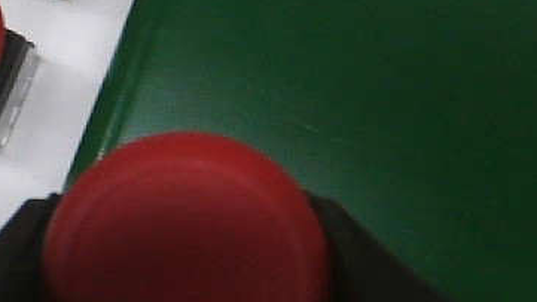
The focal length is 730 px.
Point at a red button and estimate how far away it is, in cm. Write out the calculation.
Pixel: (186, 268)
Endpoints: (45, 286), (328, 286)
Size in the image = 328 - 45 = 283 px
Real size ≈ 4.0 cm
Distance from the camera = focal length · real size / size in the image = 730 · 4.0 / 283 = 10.3 cm
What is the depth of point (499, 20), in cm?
19.4
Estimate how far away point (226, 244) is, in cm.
10.1
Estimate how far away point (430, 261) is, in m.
0.18
